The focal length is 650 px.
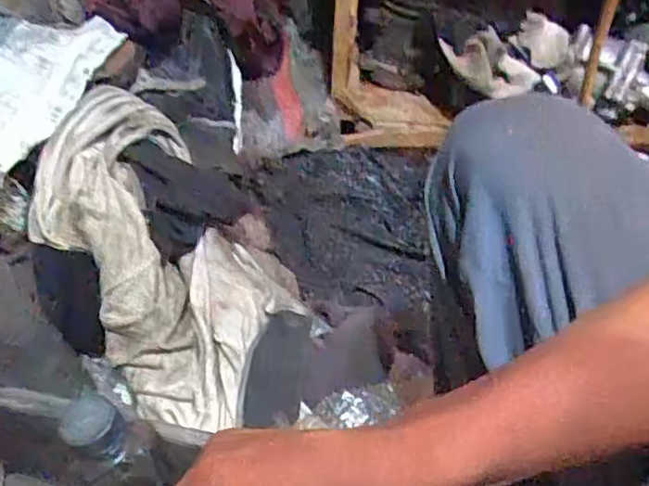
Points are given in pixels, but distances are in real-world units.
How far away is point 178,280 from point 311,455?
495mm

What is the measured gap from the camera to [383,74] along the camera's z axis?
3.459 ft

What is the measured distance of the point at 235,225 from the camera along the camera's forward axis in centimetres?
86.1

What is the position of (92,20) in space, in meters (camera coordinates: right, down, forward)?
(-0.284, -0.271, 0.798)

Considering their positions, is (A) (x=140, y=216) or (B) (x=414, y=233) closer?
(A) (x=140, y=216)

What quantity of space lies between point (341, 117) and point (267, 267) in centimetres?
30.0

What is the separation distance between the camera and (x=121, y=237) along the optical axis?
70.9 centimetres

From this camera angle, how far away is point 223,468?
27.2 cm

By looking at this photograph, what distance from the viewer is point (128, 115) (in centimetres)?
74.6

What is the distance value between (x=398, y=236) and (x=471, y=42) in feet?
0.961

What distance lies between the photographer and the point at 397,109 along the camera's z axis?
1063mm

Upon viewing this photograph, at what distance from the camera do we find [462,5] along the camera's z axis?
852mm

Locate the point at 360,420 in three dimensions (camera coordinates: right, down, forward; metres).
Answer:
(0.035, 0.176, 0.647)

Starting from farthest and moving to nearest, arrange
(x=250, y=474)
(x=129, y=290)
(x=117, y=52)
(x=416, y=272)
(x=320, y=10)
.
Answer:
(x=320, y=10) → (x=416, y=272) → (x=117, y=52) → (x=129, y=290) → (x=250, y=474)

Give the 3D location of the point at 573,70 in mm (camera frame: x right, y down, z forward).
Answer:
(368, -256, 967)

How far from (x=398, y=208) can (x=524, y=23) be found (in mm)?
315

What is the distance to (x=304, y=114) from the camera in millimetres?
1068

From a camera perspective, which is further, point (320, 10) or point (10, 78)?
point (320, 10)

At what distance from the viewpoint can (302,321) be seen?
784 millimetres

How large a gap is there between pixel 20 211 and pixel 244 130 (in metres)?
0.351

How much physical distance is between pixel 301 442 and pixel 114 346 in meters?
0.493

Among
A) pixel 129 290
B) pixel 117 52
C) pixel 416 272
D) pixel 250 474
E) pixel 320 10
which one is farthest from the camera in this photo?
pixel 320 10

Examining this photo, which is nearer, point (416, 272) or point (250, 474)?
point (250, 474)
